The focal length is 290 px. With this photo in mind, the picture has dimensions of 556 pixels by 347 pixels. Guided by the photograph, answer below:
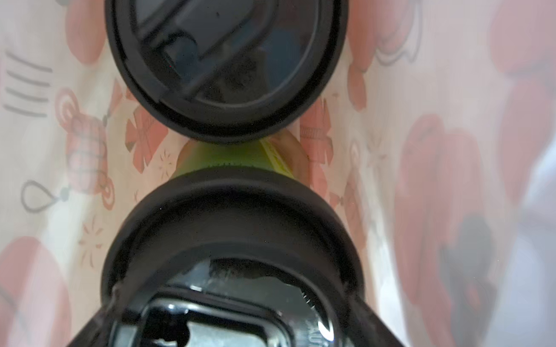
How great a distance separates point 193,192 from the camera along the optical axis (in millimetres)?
78

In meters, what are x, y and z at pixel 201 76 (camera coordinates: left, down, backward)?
(0.024, -0.028, -0.083)

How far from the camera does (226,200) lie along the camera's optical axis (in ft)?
0.261

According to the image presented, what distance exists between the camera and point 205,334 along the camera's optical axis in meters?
0.079

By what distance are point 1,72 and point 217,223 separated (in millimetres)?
84

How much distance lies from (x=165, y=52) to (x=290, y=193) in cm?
5.6

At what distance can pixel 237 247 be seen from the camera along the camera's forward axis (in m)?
0.073

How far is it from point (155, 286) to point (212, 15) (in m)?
0.071

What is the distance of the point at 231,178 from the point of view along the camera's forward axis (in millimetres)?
79

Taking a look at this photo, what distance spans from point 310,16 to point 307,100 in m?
0.025

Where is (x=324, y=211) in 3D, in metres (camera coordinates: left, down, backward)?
(-0.012, 0.009, -0.087)

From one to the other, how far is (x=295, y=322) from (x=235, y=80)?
0.068 metres

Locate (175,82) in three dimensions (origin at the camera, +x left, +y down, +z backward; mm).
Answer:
(33, -27, -84)

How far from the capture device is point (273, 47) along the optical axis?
3.38 inches

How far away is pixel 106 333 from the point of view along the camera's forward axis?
0.073m

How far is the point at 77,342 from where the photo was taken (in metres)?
0.068

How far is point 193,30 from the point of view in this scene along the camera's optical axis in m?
0.078
